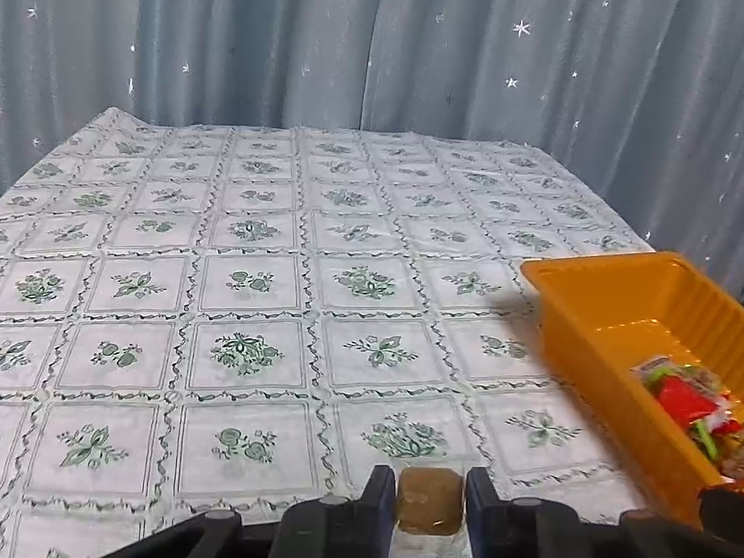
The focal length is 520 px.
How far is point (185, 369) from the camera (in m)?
0.341
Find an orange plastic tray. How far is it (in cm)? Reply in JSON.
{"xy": [611, 311], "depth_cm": 47.4}
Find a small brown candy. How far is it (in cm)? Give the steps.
Pixel: (428, 497)
Edge pixels: (429, 533), (430, 467)
Span in the image = sqrt((430 - 429)**2 + (533 - 467)**2) = 66 px
Physical span ~ 1.8 cm
Depth = focal length * physical span / span in the image = 520 * 1.8 / 66 = 14.2 cm
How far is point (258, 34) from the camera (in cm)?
72.1
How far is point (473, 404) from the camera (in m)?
0.372
